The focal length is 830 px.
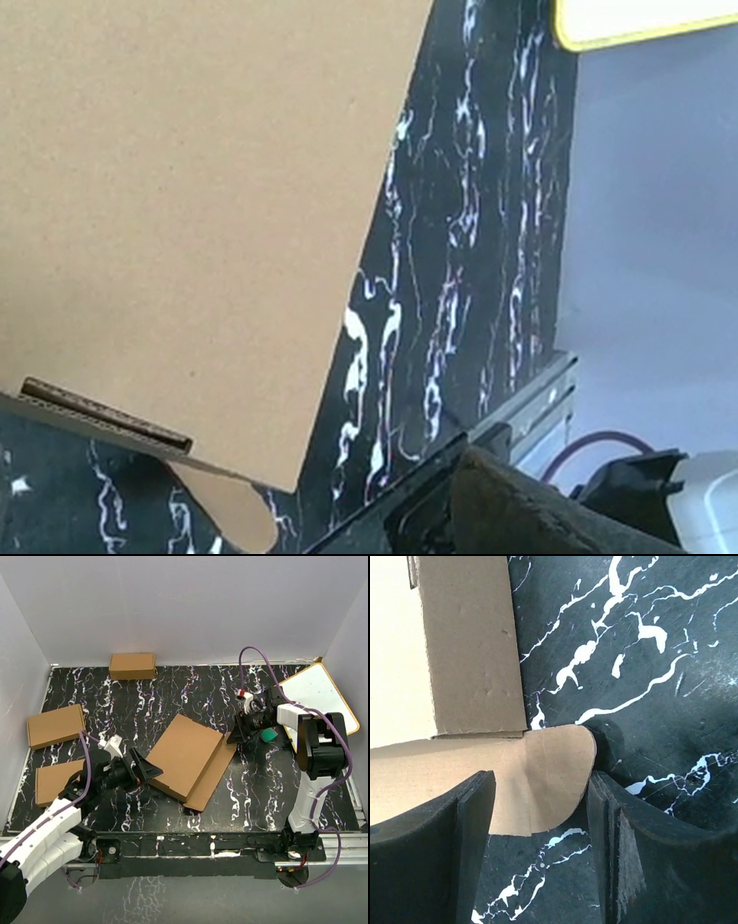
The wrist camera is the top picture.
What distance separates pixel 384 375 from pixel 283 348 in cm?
22.2

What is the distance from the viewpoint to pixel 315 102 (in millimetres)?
235

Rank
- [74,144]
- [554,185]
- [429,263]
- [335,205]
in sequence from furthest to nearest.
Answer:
[554,185], [429,263], [335,205], [74,144]

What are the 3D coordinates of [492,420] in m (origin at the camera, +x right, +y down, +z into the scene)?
(0.091, 0.108, 0.633)

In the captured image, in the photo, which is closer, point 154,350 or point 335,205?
point 154,350

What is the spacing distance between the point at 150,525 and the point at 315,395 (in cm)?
8.8

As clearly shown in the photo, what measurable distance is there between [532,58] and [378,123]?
374mm

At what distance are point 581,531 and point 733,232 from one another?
2.292 ft

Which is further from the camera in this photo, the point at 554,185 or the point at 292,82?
the point at 554,185

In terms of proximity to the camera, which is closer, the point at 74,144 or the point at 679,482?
the point at 74,144

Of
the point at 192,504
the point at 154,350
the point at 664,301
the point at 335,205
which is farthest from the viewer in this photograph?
the point at 664,301

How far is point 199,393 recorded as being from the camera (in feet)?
0.658

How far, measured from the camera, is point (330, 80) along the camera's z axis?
241mm

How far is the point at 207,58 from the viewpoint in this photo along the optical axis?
7.58 inches

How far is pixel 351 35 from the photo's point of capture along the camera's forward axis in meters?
0.250

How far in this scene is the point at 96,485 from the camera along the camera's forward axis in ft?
0.844

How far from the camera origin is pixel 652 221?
764 millimetres

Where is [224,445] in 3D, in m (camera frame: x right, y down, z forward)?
(-0.038, 0.044, 0.212)

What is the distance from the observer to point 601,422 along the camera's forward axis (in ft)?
2.695

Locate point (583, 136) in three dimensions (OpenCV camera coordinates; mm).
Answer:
(178, -118, 755)

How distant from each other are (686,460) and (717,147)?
319 mm

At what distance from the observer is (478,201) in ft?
1.808

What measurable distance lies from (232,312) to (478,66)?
355 mm
